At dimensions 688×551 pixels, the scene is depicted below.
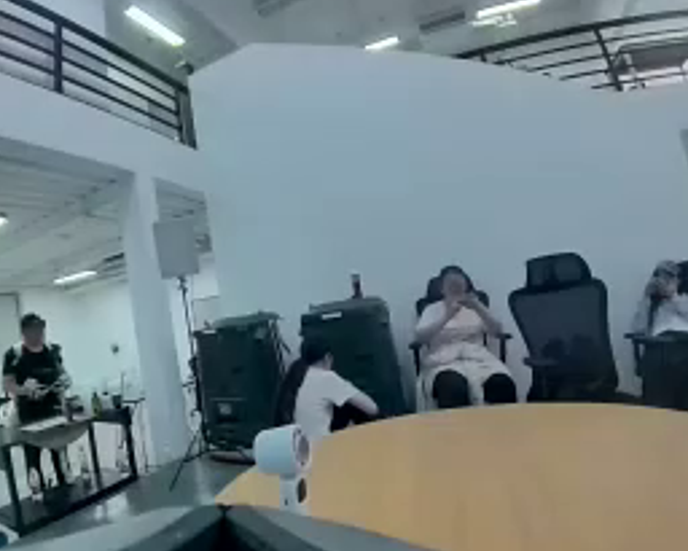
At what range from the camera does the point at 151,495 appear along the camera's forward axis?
1.910m

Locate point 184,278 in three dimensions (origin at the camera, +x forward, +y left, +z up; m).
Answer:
(2.297, 0.947, -0.006)

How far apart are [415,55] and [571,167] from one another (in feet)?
4.247

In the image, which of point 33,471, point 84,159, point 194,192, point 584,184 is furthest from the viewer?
point 194,192

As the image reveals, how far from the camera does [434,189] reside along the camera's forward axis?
2.807 m

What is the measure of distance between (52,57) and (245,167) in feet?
5.377

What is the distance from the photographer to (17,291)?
14.246 feet

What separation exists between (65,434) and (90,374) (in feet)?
11.315

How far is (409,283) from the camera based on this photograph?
2816 mm

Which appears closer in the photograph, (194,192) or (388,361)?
(388,361)

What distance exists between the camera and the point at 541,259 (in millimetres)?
1898

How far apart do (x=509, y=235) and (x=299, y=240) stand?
1433 mm

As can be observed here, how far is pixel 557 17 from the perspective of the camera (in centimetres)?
531.8

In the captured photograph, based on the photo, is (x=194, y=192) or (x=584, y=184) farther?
(x=194, y=192)

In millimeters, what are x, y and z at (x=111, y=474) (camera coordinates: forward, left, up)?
(2056, 1398, -1249)

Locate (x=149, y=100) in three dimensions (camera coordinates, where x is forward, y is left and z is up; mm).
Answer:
(2829, 1455, 1416)

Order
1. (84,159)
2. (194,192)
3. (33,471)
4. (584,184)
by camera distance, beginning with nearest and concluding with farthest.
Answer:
(33,471)
(84,159)
(584,184)
(194,192)

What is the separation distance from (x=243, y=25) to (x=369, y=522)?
5273 mm

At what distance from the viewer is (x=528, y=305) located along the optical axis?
185.9cm

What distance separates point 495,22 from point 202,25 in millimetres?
4046

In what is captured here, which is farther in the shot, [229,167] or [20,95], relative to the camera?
[229,167]

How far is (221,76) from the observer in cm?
318.8

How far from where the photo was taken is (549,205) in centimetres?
265.7
